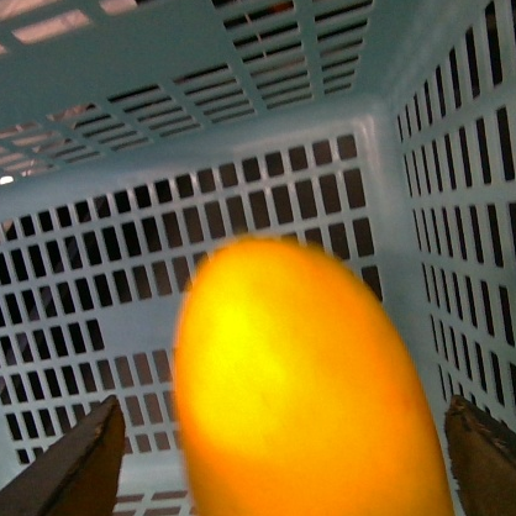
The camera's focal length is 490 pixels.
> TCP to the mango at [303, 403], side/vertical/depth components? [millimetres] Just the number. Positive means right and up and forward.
[4, 13, -13]
